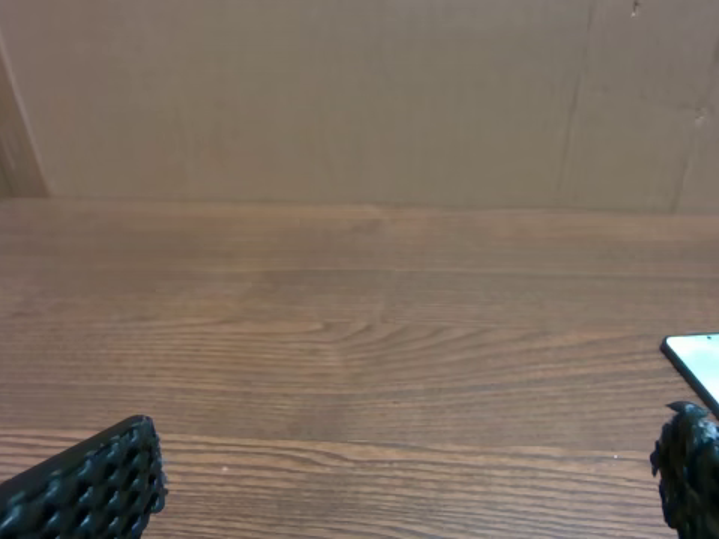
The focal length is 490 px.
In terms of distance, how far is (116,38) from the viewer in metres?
0.56

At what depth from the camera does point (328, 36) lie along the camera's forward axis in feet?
1.75

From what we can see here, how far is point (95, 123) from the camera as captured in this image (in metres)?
0.61

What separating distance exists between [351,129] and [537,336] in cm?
33.3

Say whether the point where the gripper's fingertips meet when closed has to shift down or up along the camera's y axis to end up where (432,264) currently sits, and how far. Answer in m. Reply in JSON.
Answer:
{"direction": "up", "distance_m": 0.039}

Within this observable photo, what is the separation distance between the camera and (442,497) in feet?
0.86

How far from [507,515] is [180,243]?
1.415ft

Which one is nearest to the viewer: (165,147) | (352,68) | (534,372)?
(534,372)

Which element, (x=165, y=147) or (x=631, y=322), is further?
(x=165, y=147)

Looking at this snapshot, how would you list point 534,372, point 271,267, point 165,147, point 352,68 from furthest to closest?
point 165,147 → point 352,68 → point 271,267 → point 534,372

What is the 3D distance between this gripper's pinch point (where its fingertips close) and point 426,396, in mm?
244

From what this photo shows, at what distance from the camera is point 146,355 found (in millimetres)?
382

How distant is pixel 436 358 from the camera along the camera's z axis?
0.36 metres

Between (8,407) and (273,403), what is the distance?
0.584ft

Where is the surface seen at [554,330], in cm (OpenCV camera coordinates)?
(15.9, 4.9, 38.5)

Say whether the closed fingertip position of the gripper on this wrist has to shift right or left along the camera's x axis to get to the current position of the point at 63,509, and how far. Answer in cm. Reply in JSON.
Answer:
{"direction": "left", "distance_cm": 4.6}

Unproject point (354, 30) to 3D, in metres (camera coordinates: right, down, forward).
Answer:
(-0.005, -0.259, 0.529)

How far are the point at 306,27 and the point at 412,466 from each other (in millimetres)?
462

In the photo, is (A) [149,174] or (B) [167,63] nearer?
(B) [167,63]

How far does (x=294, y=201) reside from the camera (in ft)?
2.08

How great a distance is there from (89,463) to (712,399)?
1.189ft

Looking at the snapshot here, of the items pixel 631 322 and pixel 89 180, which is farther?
pixel 89 180

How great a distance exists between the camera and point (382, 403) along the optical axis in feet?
1.07

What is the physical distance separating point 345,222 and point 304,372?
25.7 cm

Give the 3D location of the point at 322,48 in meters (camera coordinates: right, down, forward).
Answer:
(-0.040, -0.244, 0.542)

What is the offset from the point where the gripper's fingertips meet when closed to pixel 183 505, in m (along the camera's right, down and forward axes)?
(-0.101, 0.094, 0.175)

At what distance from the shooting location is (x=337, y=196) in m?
0.62
